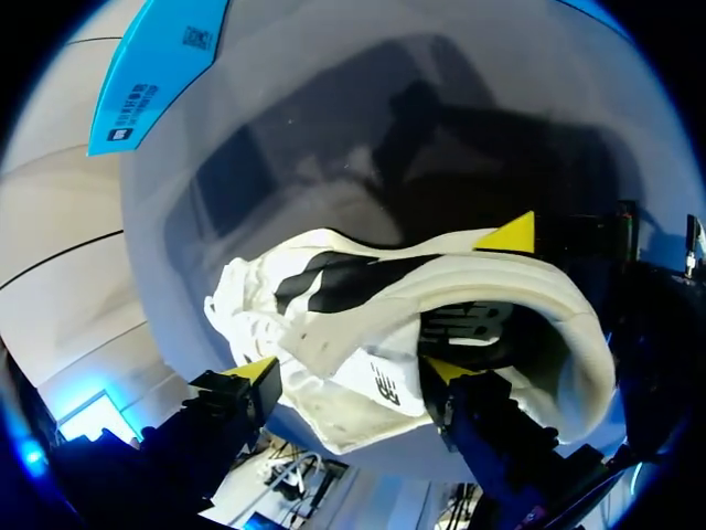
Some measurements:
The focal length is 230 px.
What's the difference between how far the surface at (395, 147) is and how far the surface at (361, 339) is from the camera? About 2.6 inches.
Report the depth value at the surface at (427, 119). About 5.1 inches.
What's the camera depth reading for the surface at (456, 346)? About 5.0 inches.
